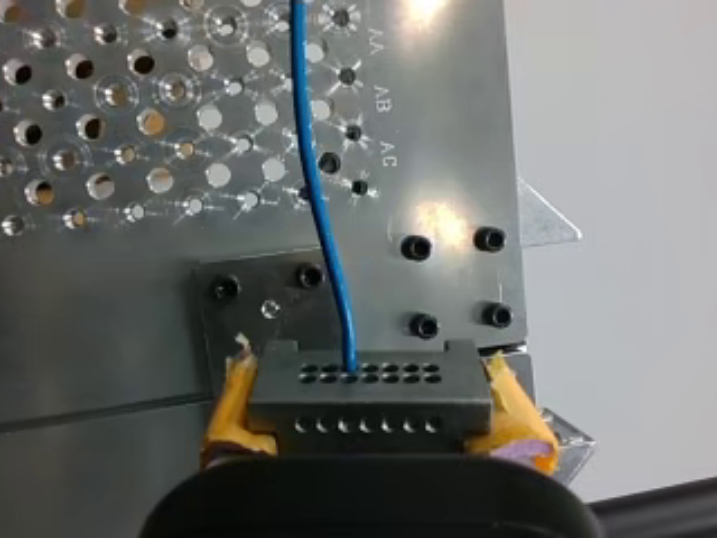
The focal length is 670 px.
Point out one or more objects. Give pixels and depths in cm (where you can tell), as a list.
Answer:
- holed table [16,135]: 22.9 cm
- blue cable [319,202]
- dark connector [370,388]

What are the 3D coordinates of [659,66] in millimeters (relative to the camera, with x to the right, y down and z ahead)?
(128, -86, 290)

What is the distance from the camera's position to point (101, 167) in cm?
23.4

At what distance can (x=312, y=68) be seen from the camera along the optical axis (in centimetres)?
24.3

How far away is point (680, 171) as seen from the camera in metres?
0.301

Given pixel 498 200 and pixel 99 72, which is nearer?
pixel 99 72

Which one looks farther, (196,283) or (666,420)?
(666,420)

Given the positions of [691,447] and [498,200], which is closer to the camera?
[498,200]

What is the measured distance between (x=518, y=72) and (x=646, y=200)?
0.082 meters

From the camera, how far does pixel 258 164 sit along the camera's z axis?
0.243 meters

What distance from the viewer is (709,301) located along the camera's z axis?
0.315 m

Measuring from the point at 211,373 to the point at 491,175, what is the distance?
0.128 metres

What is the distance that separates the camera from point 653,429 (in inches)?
12.73

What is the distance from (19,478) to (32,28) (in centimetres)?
15.5

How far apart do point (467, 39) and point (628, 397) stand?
182 millimetres

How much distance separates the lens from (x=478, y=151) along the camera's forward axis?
10.13 inches

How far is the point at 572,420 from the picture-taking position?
1.040ft

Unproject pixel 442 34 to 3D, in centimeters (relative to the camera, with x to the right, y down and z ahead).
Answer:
(3.1, -8.6, 25.1)
